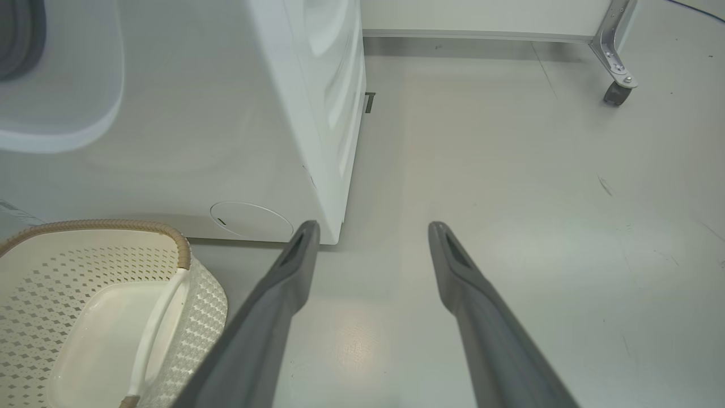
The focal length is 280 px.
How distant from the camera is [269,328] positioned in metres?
0.06

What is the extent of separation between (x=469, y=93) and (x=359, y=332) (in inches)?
22.19

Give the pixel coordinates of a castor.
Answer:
[617, 84]

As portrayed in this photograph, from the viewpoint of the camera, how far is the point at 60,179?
1.033 ft

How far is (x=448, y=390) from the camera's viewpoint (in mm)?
308

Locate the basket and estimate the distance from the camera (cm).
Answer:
[114,225], 31.1 cm

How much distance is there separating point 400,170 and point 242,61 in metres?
0.36

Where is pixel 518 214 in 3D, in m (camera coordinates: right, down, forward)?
(0.250, 0.019, 0.440)

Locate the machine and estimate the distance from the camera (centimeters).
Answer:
[198,141], 24.3 centimeters

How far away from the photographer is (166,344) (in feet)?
0.80

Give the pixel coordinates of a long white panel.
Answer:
[481,16]

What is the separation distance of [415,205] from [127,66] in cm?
38.8

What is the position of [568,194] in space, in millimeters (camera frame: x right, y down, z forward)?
(346, -14, 457)

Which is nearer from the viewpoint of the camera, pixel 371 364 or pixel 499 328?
pixel 499 328

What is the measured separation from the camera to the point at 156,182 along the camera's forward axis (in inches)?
11.95

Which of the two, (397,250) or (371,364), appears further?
(397,250)

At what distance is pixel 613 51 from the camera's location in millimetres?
592

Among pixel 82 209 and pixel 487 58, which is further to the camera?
pixel 487 58

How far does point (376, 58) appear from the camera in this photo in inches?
29.60

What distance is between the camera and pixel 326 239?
387mm

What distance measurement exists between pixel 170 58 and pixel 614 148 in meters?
0.69
